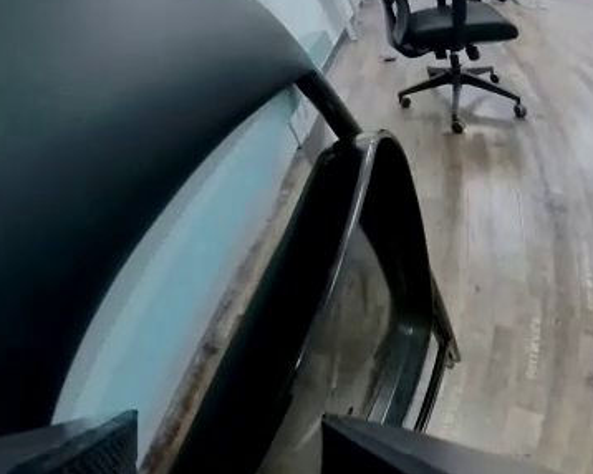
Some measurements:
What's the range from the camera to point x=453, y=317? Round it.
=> About 74 centimeters.
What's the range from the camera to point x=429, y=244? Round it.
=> About 92 centimeters.
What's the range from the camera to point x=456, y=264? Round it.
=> About 84 centimeters.
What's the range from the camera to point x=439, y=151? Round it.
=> About 119 centimeters.
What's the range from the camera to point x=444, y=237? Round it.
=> About 92 centimeters.
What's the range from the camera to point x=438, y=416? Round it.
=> About 57 centimeters.
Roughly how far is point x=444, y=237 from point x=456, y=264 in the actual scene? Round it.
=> About 12 centimeters.
